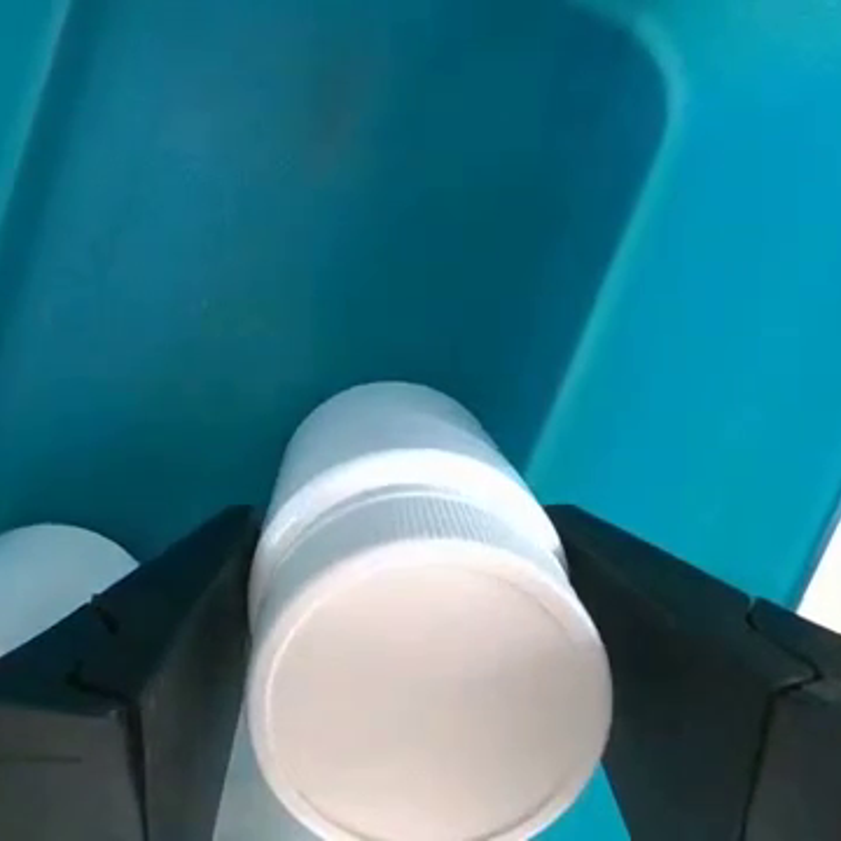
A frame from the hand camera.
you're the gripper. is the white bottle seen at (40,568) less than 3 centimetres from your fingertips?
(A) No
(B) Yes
A

